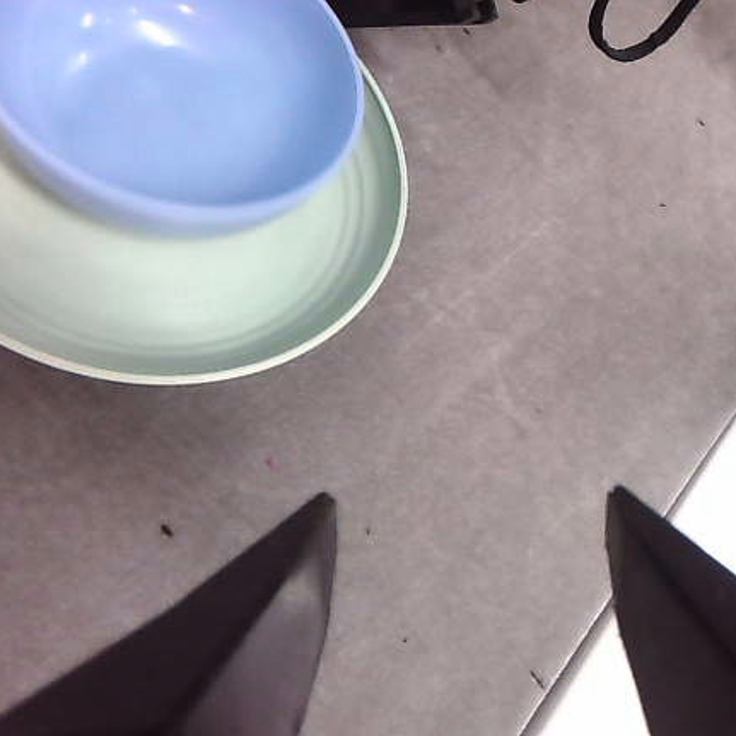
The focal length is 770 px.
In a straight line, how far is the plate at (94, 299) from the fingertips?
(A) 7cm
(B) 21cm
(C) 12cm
B
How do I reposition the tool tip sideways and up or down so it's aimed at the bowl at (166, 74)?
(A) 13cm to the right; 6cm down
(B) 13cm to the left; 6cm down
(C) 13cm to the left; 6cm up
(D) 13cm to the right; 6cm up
C
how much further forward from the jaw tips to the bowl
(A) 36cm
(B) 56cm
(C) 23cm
C
